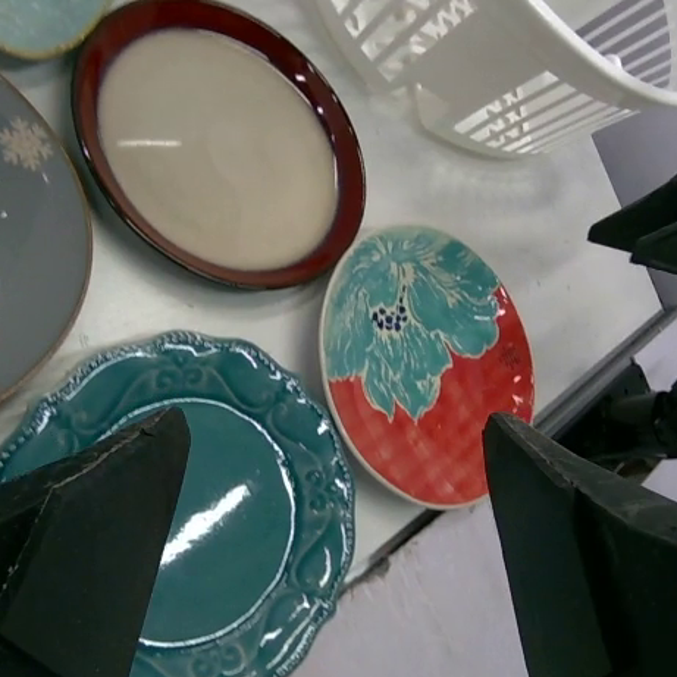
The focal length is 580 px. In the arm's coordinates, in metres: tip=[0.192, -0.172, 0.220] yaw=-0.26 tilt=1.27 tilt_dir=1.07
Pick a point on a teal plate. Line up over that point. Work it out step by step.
Teal plate: pixel (262, 536)
Spot straight below the gripper: (114, 480)
Error right in the picture ≈ 0.086 m
Error up in the picture ≈ -0.028 m
Picture right, in the arm's axes = (cos(yaw), sin(yaw)) = (cos(-0.26), sin(-0.26)) = (0.966, -0.257)
Picture up, in the arm's axes = (-sin(yaw), cos(yaw)) = (0.257, 0.966)
Move = error right × picture right + error up × picture up = 0.086 × (0.966, -0.257) + (-0.028) × (0.257, 0.966) = (0.076, -0.049) m
New position = tip + move = (0.192, -0.172) + (0.076, -0.049) = (0.268, -0.221) m
Distance to move = √(0.076² + (-0.049)²) = 0.090 m
Already lined up (within 0.02 m)? 0.090 ≥ 0.02, so no
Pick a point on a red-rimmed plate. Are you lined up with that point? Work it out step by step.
Red-rimmed plate: pixel (215, 135)
Spot straight below the gripper: (114, 480)
Error right in the picture ≈ 0.033 m
Error up in the picture ≈ 0.229 m
Picture right, in the arm's axes = (cos(yaw), sin(yaw)) = (cos(-0.26), sin(-0.26)) = (0.966, -0.257)
Picture up, in the arm's axes = (-sin(yaw), cos(yaw)) = (0.257, 0.966)
Move = error right × picture right + error up × picture up = 0.033 × (0.966, -0.257) + 0.229 × (0.257, 0.966) = (0.091, 0.213) m
New position = tip + move = (0.192, -0.172) + (0.091, 0.213) = (0.283, 0.041) m
Distance to move = √(0.091² + 0.213²) = 0.232 m
Lined up (within 0.02 m)? 0.232 ≥ 0.02, so no
